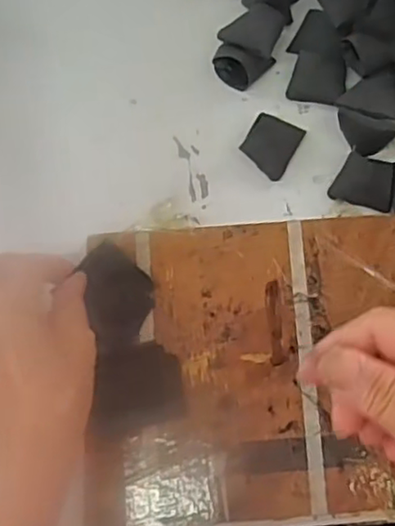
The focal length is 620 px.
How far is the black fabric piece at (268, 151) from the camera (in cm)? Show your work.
Endpoints: (299, 127), (270, 180)
True size ≈ 4.3 cm
Apparent size = √((299 − 270)² + (180 − 127)²) = 60 px
Depth = focal length × true size ÷ apparent size = 620 × 4.3 ÷ 60 = 44.4 cm
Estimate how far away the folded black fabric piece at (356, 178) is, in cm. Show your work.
Endpoints: (329, 186), (391, 202)
True size ≈ 4.4 cm
Apparent size = √((391 − 329)² + (202 − 186)²) = 64 px
Depth = focal length × true size ÷ apparent size = 620 × 4.4 ÷ 64 = 42.6 cm
